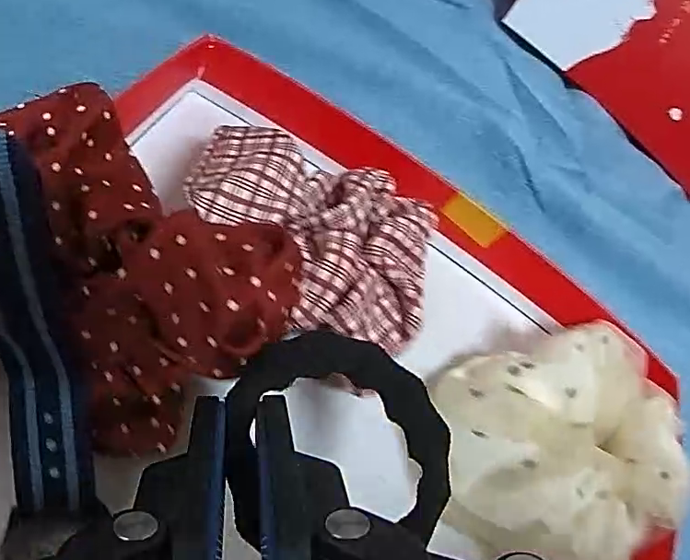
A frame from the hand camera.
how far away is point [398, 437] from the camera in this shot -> Seen from the camera, point [398, 437] lies at a depth of 17.3 cm.
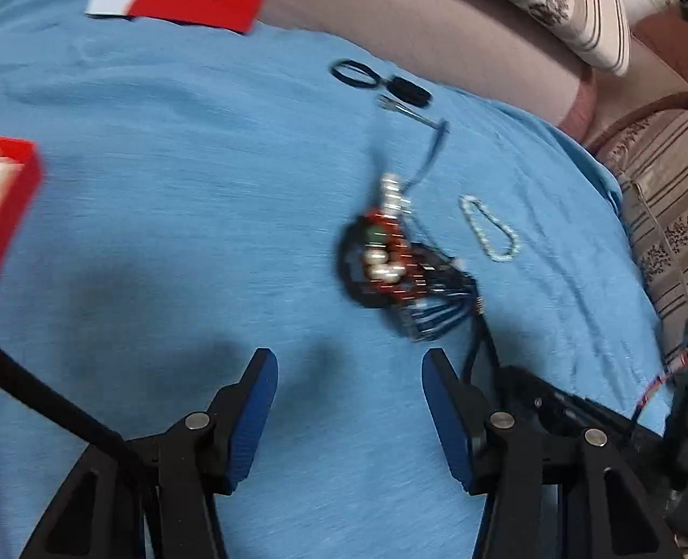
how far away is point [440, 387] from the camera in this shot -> Seen from the camera, point [440, 387] lies at a depth of 9.4 cm.
